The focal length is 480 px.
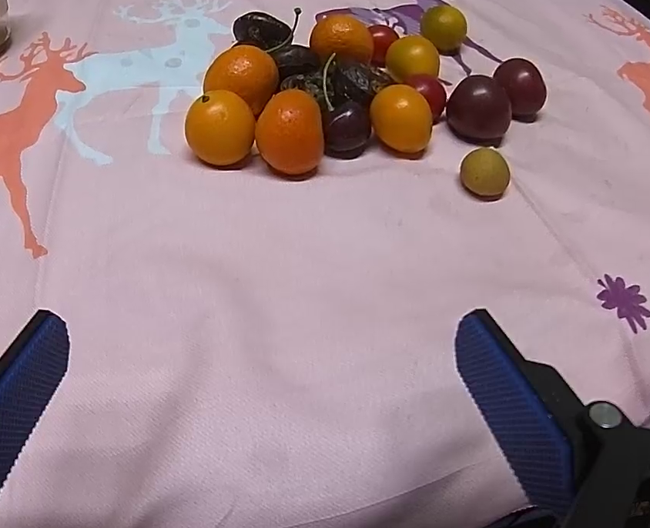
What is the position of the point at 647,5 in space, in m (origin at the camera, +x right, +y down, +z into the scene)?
(0.850, -0.588, 0.861)

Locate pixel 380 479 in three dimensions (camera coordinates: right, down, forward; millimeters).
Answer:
(20, 72, 146)

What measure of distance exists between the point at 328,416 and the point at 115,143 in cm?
19.5

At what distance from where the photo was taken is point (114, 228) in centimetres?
21.2

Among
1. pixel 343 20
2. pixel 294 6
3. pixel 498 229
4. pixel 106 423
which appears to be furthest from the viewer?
pixel 294 6

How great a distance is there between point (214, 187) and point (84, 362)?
0.111 metres

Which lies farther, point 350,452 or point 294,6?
point 294,6

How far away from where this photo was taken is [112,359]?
6.64 inches

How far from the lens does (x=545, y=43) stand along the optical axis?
376 millimetres

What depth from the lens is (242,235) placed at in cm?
21.7

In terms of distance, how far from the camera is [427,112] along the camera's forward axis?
9.73 inches

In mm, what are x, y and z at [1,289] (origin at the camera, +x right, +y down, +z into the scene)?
(-149, 18, 184)

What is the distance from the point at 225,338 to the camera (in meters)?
0.179

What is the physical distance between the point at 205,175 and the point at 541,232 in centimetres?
17.9

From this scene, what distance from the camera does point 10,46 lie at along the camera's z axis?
0.308 metres

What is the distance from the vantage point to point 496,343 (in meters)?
0.100

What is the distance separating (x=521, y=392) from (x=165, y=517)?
114mm

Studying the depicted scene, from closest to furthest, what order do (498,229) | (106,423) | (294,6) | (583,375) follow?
(106,423), (583,375), (498,229), (294,6)

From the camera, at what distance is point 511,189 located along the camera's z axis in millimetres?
251

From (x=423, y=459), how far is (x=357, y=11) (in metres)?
0.362

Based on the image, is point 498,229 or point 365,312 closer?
point 365,312

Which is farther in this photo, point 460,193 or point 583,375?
point 460,193

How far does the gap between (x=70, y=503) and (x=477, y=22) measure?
1.496ft
